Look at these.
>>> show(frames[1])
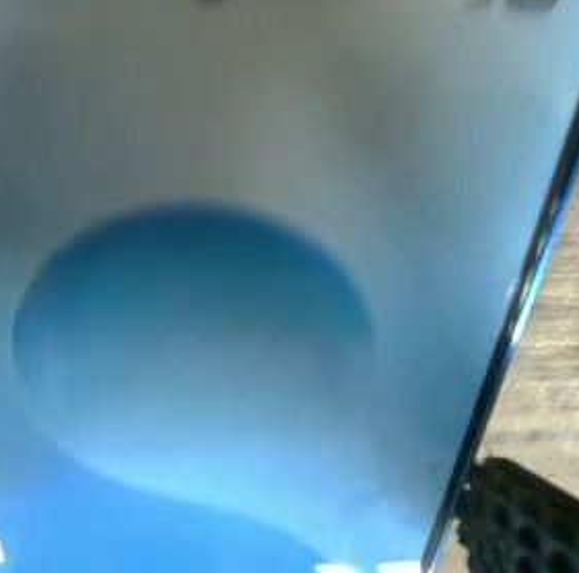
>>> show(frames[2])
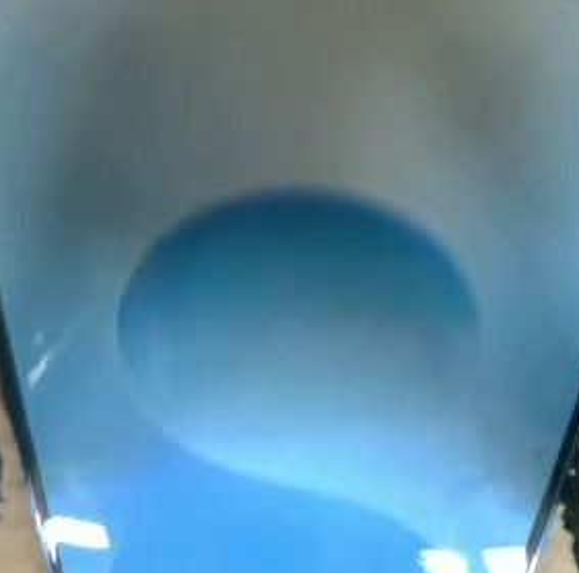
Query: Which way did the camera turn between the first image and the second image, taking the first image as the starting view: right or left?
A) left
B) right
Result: A
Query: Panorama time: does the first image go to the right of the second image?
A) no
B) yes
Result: B
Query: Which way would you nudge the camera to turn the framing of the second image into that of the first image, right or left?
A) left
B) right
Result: B
